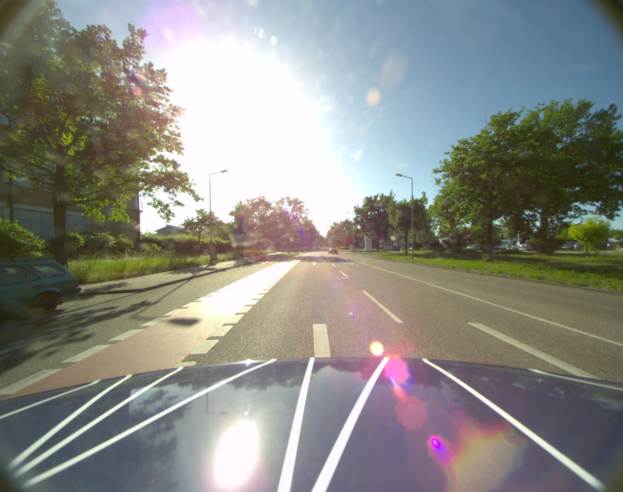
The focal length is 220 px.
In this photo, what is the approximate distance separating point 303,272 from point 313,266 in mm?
3574

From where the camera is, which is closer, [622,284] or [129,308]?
[129,308]

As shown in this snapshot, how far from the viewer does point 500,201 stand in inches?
450

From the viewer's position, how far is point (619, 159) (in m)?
15.0

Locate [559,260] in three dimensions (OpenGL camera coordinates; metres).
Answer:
(19.11, -0.95, -16.94)

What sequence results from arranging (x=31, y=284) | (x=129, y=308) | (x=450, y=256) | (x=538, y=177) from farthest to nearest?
(x=450, y=256), (x=538, y=177), (x=129, y=308), (x=31, y=284)

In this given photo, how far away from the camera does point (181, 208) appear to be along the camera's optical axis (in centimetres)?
1394

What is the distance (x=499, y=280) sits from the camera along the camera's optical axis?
11094 mm

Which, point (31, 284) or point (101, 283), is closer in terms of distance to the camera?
point (31, 284)

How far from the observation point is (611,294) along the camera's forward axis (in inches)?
289

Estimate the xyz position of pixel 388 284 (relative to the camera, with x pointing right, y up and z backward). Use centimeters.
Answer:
(321, -154, -930)

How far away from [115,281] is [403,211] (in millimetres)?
29319

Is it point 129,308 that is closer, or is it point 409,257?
point 129,308

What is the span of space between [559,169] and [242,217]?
31962 mm

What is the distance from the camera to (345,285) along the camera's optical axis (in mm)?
9043

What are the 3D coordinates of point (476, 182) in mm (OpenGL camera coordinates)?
(9678, 3868, -12954)

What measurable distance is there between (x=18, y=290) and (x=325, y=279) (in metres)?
9.38

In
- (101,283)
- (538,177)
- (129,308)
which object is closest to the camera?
(129,308)

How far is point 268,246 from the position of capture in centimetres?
6743

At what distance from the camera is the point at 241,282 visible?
10906 millimetres

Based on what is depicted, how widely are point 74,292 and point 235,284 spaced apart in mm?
5171

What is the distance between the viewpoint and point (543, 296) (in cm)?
747

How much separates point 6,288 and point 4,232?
860 cm
